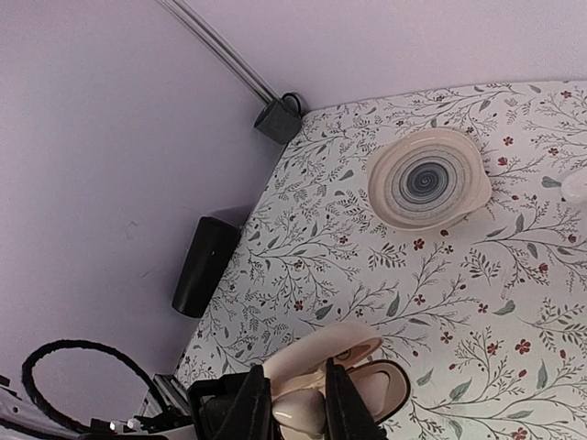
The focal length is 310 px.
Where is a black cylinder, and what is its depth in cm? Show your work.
Location: (215, 242)
Endpoints: (185, 260), (221, 275)
Size in the image = √((221 - 185)² + (275 - 260)²) = 39 px
True size ≈ 8.2 cm
Depth = focal length × true size / size in the image = 310 × 8.2 / 39 = 65.2 cm
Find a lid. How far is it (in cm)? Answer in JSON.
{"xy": [296, 367], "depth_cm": 10.0}
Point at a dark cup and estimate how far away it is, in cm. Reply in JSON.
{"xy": [278, 121], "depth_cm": 72.8}
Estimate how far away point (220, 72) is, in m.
0.687
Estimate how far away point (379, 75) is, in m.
0.573
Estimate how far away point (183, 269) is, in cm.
63.7
